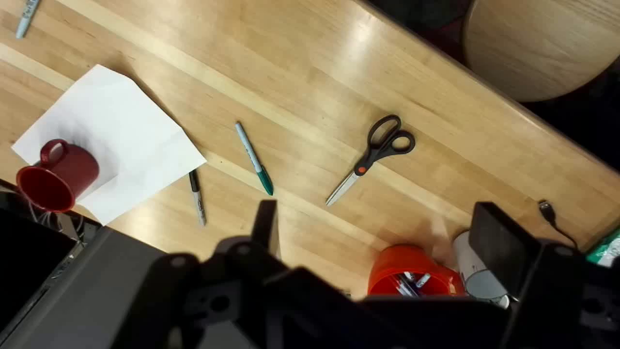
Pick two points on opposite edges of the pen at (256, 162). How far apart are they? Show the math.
Real size ≈ 13.5 cm
Edges: (236, 122), (272, 194)
Apparent size = sqrt((272 - 236)^2 + (194 - 122)^2) = 80 px
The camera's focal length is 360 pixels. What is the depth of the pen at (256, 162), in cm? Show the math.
Depth = focal length * real size / apparent size = 360 * 13.5 / 80 = 60.8 cm
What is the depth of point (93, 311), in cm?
121.9
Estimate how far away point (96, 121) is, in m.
0.56
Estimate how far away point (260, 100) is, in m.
0.52
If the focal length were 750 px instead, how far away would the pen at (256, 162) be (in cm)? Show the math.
Depth = focal length * real size / apparent size = 750 * 13.5 / 80 = 126.6 cm
